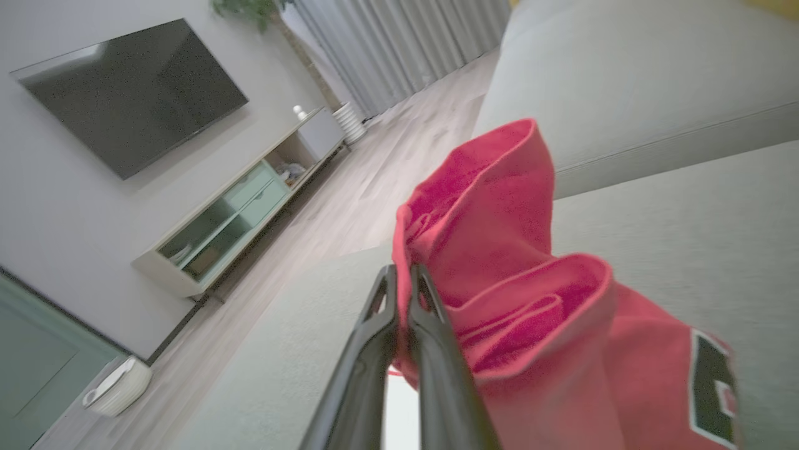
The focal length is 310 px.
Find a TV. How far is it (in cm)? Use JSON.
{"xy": [131, 93], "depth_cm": 183.9}
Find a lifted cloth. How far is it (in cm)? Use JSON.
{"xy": [494, 225], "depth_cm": 12.2}
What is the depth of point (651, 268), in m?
0.23
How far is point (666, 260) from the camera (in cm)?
22.5
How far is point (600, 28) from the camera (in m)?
0.72
